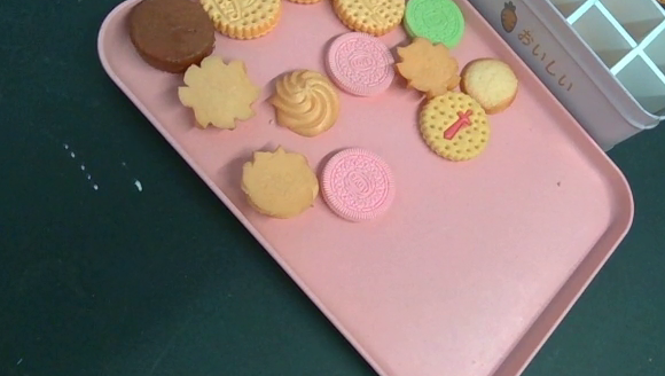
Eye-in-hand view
From the look of it, the box wall at column 555, row 57 is 0.33 meters from the camera.
Seen from the camera, the tray at column 486, row 274 lies at a depth of 0.30 meters.
Along the camera's viewing axis, the spot at column 106, row 67 is 0.28 meters out.
Of the spot at column 388, row 194 and the spot at column 552, row 130, the camera is farther from the spot at column 552, row 130.
